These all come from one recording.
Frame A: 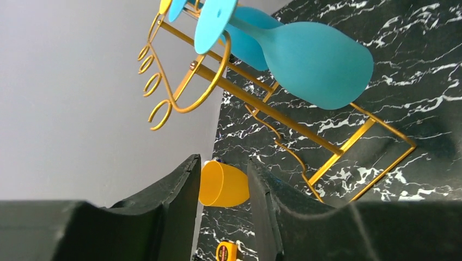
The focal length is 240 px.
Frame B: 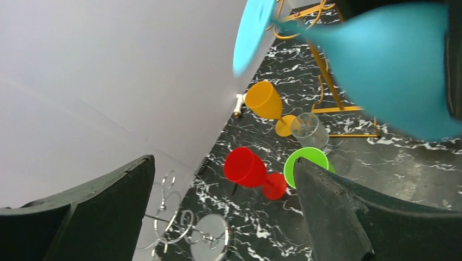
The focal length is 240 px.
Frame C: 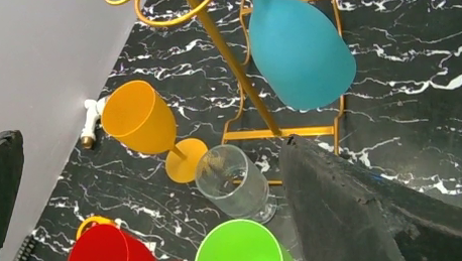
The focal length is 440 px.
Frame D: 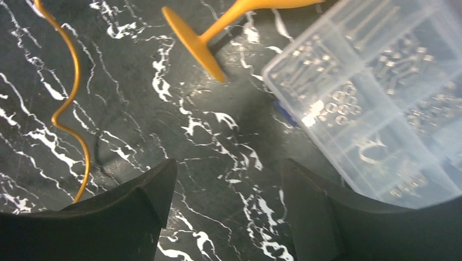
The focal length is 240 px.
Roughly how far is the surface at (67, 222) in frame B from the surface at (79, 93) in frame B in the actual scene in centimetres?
about 63.5 cm
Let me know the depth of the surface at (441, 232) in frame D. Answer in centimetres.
about 4.2 cm
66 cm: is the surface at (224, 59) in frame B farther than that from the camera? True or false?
true
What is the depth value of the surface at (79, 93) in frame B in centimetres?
about 59.6 cm
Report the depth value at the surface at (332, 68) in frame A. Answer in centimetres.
about 23.5 cm
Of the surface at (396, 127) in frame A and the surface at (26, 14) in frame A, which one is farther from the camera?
the surface at (26, 14) in frame A
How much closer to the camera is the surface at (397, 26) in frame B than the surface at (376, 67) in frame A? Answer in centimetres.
28.1 cm
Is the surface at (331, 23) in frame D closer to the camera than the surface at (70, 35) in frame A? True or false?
true
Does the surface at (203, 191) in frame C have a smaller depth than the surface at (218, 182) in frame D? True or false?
false
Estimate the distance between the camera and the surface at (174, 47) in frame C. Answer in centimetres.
about 82.1 cm
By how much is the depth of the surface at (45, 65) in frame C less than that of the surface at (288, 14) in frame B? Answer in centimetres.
27.4 cm
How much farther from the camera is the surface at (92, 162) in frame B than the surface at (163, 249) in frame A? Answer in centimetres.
58.0 cm
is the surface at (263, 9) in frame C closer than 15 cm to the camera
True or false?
false
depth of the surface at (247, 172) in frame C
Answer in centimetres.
about 50.1 cm
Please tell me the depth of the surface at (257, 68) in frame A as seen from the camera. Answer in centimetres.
about 39.5 cm
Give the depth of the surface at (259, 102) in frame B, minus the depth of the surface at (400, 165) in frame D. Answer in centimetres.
43.9 cm
